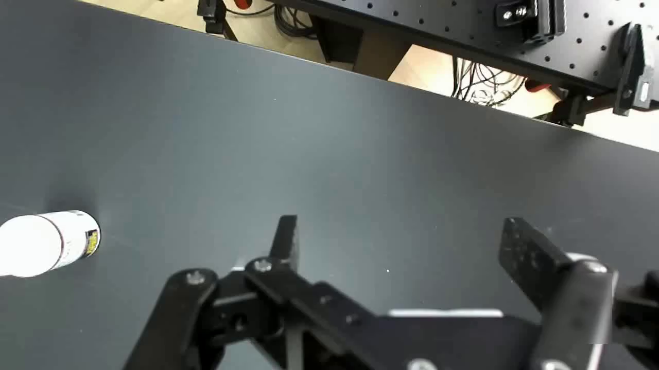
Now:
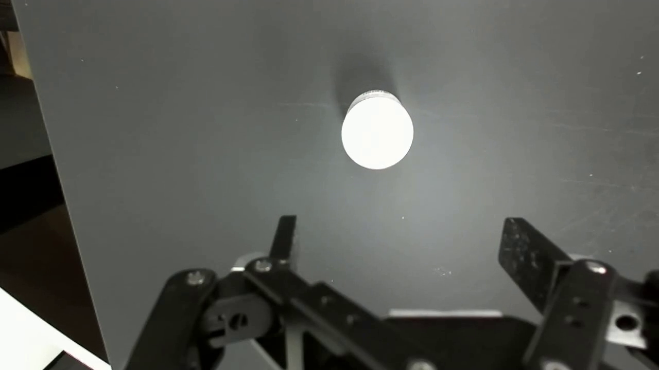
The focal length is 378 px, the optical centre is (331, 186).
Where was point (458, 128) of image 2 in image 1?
[143, 258]
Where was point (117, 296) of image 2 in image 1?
out of view
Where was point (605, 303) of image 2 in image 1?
on the gripper
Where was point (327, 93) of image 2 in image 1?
[37, 201]
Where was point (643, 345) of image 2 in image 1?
on the gripper
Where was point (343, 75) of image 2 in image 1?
[54, 191]
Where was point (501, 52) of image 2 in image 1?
[184, 205]
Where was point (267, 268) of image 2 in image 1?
on the gripper
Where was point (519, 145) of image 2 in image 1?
hidden
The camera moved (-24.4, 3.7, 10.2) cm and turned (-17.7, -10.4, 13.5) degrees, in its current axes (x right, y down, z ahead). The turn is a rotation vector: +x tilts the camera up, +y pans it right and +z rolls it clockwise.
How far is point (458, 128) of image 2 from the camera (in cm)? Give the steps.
Match in image 1: (143, 258)
Lens distortion: small
Without the rotation = (143, 258) rotated by (17.7, 10.4, -13.5) degrees = (232, 171)
Disparity in x = 232 - 458 = -226 px
Pixels from centre = 232 - 331 = -99 px
Depth = (focal length * move right - pixels from centre * move ahead) / disparity = (378 * (-24.4) - (-99) * 10.2) / (-226) = (-9223.2 - (-1009.8)) / (-226) = -8213.4 / (-226) = 36.3 cm
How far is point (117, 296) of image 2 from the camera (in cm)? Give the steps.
Match in image 1: out of view, so can't triangulate
Depth by eye: about 47.5 cm
